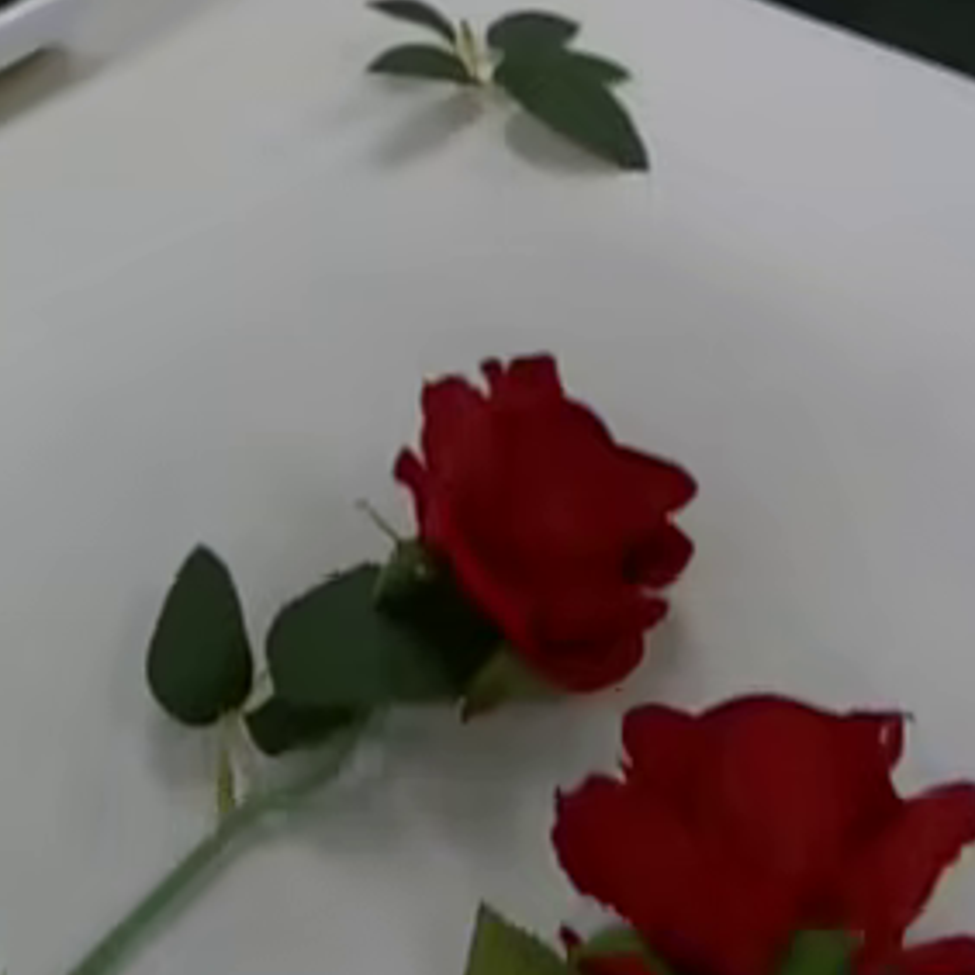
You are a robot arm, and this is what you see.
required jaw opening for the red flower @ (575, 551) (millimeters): 58
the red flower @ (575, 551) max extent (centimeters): 8.2
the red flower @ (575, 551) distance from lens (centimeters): 34.3
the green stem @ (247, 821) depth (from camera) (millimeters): 365
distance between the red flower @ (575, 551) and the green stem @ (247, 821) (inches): 4.6
